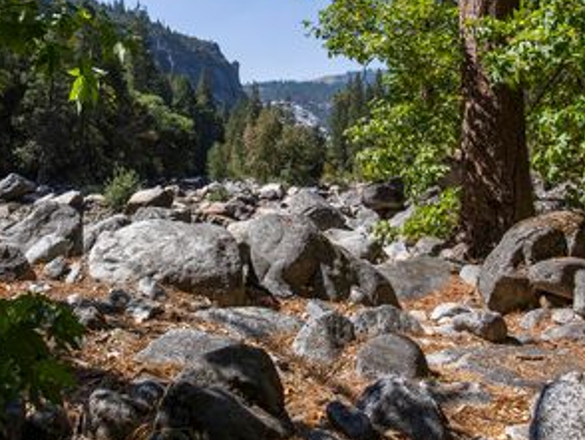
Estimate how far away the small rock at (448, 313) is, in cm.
565.2
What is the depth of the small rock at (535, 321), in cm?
555.5
